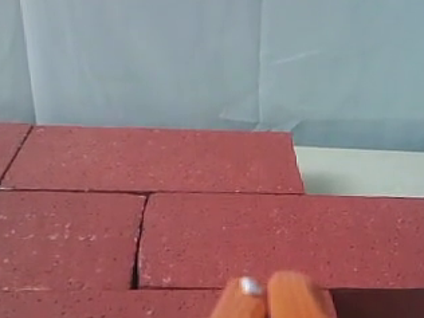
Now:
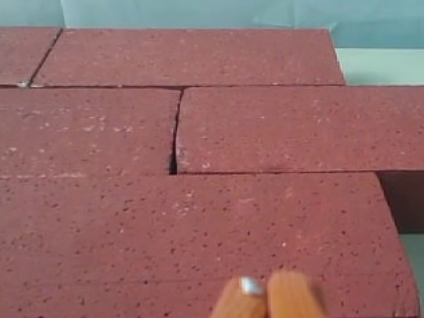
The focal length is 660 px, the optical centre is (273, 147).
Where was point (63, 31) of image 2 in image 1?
[34, 128]
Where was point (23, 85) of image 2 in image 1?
out of view
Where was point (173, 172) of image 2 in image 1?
[134, 286]
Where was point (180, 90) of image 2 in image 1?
[145, 196]
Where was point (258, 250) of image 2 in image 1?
out of view
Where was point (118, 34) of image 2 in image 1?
[87, 133]
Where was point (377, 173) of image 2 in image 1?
[331, 291]
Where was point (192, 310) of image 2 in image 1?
out of view
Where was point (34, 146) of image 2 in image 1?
out of view
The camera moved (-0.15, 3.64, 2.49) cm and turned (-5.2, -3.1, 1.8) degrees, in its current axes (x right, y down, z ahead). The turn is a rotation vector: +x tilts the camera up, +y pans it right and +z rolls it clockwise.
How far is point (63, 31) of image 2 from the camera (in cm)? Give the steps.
Match in image 1: (34, 128)
Lens distortion: small
Without the rotation = (34, 128) rotated by (5.2, 3.1, -1.8) degrees = (71, 76)
Shift in y = 76 - 31 = 45 px
Pixels from centre = 76 - 147 = -71 px
Depth = (focal length * move down - pixels from centre * move ahead) / shift = (660 * 3.64 - (-71) * 2.49) / 45 = (2402.4 - (-176.79)) / 45 = 2579.19 / 45 = 57.3 cm
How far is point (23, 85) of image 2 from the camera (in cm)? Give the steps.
Match in image 1: out of view, so can't triangulate
Depth by eye: about 48.8 cm
